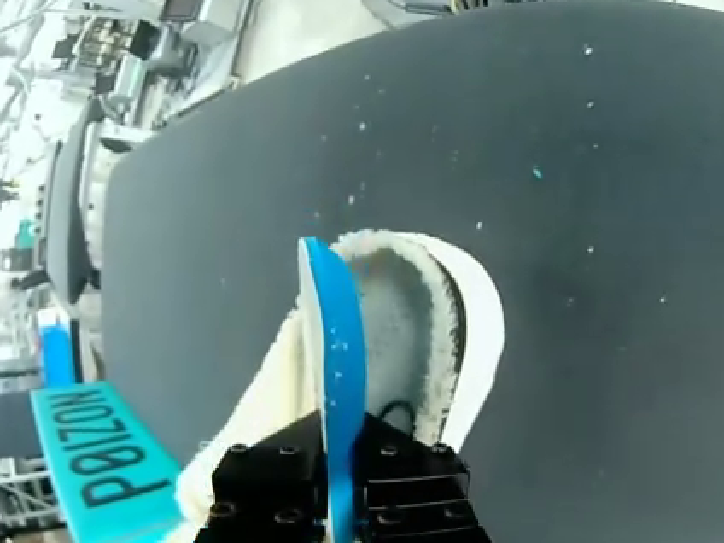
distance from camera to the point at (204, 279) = 28.4 centimeters
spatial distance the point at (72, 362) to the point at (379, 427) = 139.1 centimeters
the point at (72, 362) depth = 96.7 centimeters
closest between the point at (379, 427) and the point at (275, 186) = the point at (379, 427)
